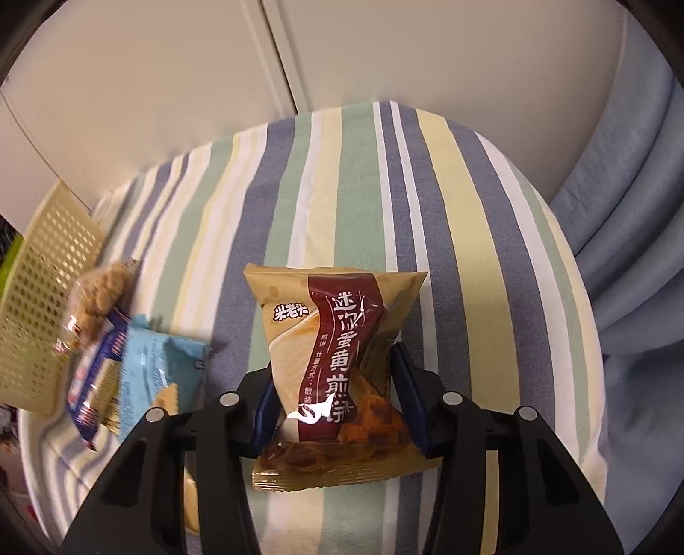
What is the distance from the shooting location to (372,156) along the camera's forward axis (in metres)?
0.204

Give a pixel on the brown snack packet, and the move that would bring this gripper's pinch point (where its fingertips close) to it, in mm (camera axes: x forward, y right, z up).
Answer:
(325, 342), offset (-34, -7, 14)

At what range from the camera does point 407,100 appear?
226 mm

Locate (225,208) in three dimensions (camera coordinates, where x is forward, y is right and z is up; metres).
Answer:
(0.206, -0.099, 0.064)

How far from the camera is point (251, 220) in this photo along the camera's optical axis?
193mm

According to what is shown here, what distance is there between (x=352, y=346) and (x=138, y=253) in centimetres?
24.3

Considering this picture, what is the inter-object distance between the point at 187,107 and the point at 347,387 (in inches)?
12.58

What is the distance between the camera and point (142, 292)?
18.3 cm

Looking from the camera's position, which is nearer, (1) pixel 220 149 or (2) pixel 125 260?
(2) pixel 125 260

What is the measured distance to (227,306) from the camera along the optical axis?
0.163 meters

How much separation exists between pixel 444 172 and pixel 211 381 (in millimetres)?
226

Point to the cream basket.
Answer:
(47, 273)

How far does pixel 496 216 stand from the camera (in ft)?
0.528

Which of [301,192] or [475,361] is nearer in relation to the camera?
[475,361]

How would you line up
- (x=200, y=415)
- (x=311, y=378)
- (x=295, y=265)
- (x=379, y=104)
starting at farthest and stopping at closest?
(x=379, y=104), (x=295, y=265), (x=311, y=378), (x=200, y=415)

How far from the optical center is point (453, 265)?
151mm

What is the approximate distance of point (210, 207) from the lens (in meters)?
0.211

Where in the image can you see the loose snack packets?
(107, 337)

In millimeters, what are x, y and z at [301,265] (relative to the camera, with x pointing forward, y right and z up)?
(167, -25, 10)

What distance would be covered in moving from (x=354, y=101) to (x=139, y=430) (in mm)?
306
